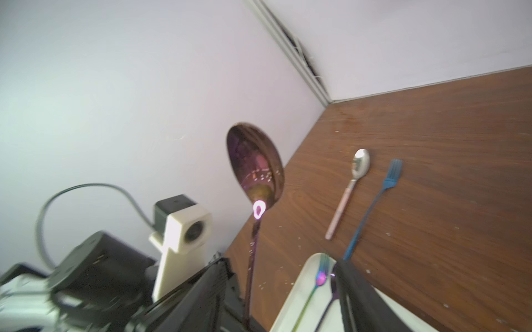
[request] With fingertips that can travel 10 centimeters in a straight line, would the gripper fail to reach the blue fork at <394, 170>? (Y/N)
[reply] Y
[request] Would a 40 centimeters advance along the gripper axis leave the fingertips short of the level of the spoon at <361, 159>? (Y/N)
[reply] N
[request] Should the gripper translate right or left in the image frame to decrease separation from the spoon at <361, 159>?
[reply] right
